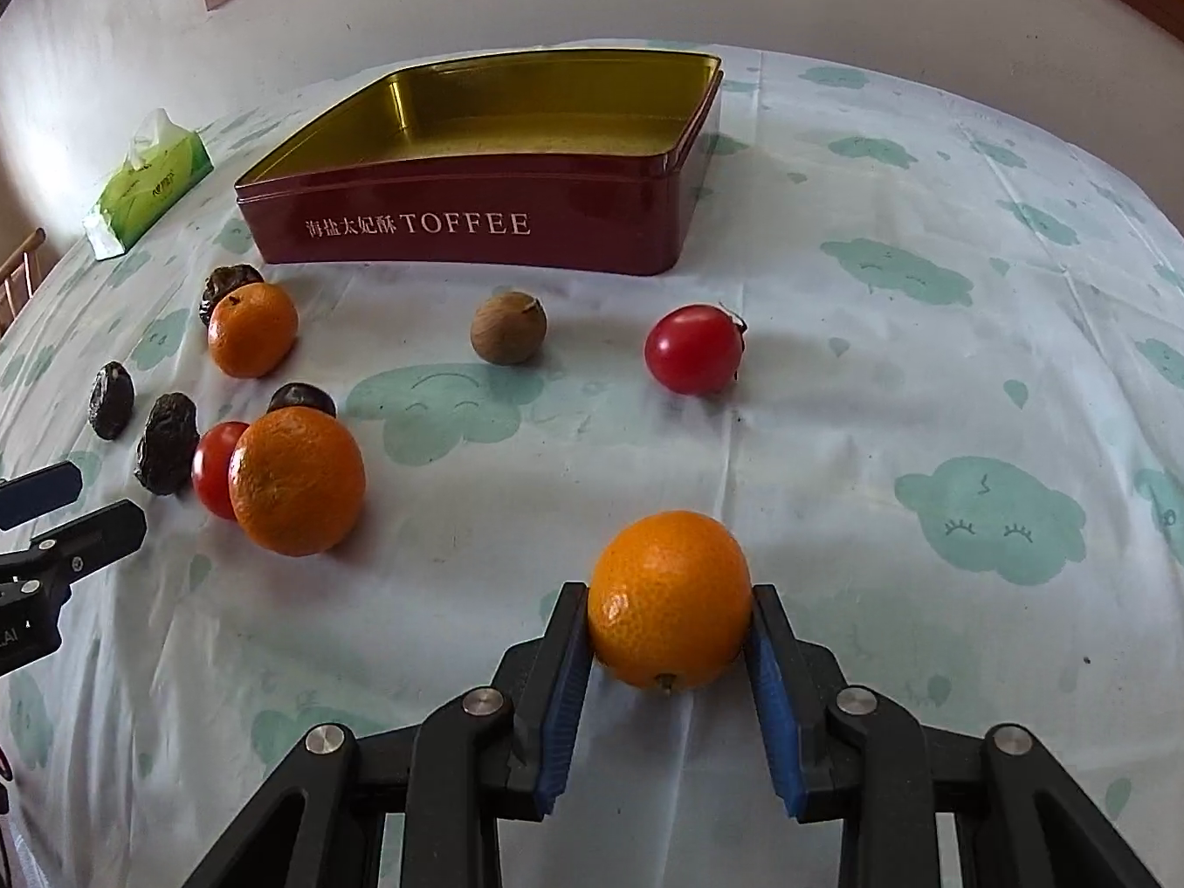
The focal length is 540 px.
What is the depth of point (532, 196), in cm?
17.3
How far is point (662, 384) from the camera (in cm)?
16.3
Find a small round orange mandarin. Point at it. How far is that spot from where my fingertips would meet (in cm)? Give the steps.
Where the fingertips would meet: pixel (673, 612), depth ≈ 12.9 cm
Small round orange mandarin: pixel (668, 600), depth ≈ 9.9 cm
Forward = object depth - fingertip depth = 9.9 - 12.9 = -3.0 cm
Right of the fingertips ≈ -0.1 cm
Down from the fingertips ≈ -1.1 cm
Straight-line distance = sqrt(forward^2 + right^2 + down^2) = sqrt((-3.0)^2 + (-0.1)^2 + (-1.1)^2) = 3.2 cm
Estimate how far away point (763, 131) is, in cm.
29.4
